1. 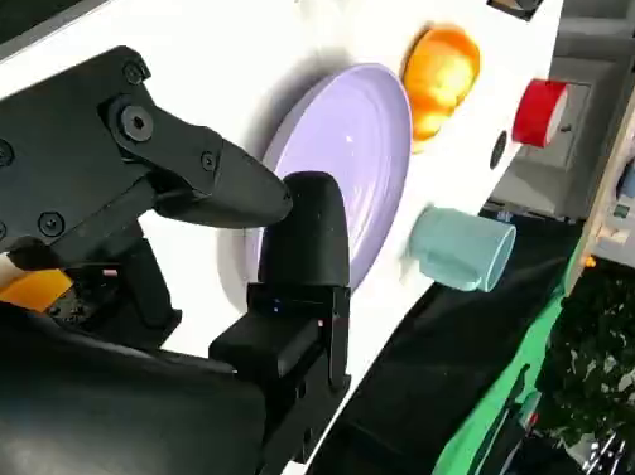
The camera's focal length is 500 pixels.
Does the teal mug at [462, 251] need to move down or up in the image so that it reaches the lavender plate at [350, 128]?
up

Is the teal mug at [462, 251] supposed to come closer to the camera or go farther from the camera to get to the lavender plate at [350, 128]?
closer

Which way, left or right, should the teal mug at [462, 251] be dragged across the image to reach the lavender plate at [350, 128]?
left

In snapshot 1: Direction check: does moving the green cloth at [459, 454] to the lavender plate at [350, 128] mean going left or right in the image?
left

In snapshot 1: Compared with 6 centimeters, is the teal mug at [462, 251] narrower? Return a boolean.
false

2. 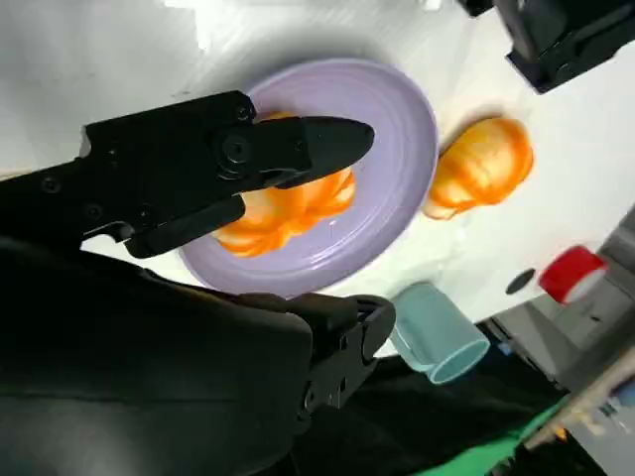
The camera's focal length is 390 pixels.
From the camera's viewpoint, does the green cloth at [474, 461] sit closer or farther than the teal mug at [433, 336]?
farther

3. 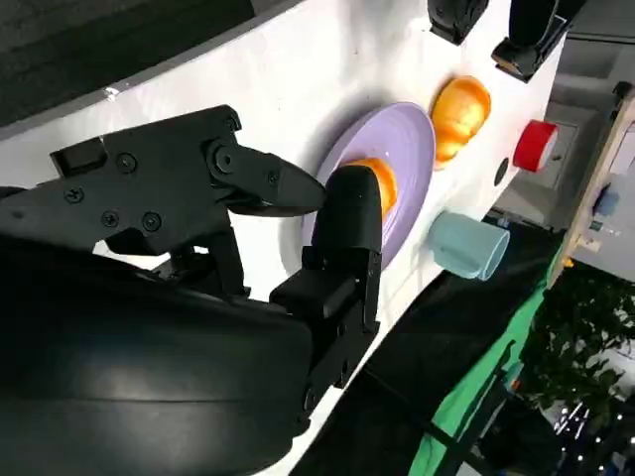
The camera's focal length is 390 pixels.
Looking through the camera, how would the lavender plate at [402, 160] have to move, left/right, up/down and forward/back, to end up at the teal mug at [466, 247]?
right: 12.0 centimeters, then down: 9.3 centimeters, then forward: 13.8 centimeters

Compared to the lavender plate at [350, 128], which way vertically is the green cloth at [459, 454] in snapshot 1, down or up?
down

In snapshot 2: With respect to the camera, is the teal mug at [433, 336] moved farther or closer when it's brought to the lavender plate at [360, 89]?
closer

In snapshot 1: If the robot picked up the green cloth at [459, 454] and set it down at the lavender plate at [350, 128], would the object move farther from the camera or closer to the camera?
closer

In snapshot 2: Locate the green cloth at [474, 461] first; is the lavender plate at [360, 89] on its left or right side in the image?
left

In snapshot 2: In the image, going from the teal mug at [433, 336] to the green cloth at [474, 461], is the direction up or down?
down

